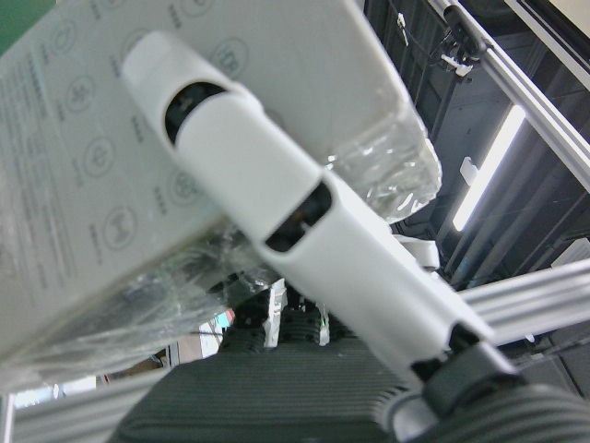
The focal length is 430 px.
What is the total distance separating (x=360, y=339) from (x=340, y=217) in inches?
2.01

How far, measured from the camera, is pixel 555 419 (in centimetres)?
9.3

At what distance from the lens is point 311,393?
128 millimetres

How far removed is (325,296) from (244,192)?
2.31 inches

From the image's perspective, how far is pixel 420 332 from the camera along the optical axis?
0.454 ft

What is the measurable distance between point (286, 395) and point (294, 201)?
8.3 cm

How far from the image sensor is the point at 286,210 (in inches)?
7.29

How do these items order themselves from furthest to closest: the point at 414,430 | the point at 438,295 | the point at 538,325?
1. the point at 538,325
2. the point at 438,295
3. the point at 414,430

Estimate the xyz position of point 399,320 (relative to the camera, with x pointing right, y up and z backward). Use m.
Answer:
(0.038, -0.036, -0.159)

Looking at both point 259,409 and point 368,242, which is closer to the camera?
point 259,409

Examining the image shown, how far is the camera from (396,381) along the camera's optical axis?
0.14m

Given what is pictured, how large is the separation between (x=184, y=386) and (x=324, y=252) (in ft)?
0.25

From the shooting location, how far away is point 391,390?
127 mm

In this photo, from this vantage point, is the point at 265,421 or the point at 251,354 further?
the point at 251,354

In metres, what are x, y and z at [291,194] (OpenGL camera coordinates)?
(-0.002, 0.013, -0.185)

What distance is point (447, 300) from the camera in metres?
0.15

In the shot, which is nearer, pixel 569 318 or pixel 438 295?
pixel 438 295

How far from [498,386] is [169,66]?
0.20 m

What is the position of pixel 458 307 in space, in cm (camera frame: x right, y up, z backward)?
(5.3, -2.7, -13.8)

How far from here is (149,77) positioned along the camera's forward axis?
21.6 cm

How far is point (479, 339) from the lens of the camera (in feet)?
0.38

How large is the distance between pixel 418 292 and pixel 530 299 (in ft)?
1.29

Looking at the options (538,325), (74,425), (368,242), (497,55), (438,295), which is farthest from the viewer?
(497,55)
